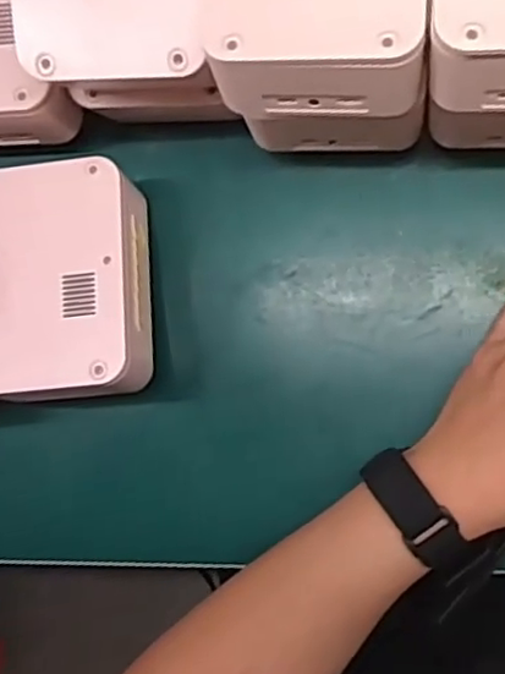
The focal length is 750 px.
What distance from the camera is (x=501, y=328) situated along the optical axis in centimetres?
39.7

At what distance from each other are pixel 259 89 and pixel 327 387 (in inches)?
6.91

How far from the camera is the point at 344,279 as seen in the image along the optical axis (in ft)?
1.46

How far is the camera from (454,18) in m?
0.32

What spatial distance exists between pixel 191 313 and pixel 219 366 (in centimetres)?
3.7

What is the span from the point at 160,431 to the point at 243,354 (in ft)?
0.23

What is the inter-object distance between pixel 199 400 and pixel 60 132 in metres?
0.17

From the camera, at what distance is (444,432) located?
372mm

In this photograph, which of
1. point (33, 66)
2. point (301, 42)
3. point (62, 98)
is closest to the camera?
point (301, 42)

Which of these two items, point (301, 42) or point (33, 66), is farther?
point (33, 66)

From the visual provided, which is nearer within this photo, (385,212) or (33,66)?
(33,66)

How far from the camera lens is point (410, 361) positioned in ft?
1.41

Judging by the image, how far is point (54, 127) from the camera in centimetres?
44.5

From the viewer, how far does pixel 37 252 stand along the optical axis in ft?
1.42

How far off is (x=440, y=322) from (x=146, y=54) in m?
0.21

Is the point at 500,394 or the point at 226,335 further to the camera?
the point at 226,335

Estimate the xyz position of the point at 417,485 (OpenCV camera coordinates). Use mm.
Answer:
(80, 72, 358)

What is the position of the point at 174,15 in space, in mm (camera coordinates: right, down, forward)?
(-35, -147, 362)

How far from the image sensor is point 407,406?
44.0 cm

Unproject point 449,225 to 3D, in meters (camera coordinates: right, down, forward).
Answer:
(0.114, -0.064, 0.433)

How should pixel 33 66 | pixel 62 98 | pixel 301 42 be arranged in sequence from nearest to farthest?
pixel 301 42, pixel 33 66, pixel 62 98

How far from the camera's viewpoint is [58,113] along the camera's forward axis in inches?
17.29

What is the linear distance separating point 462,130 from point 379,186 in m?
0.06
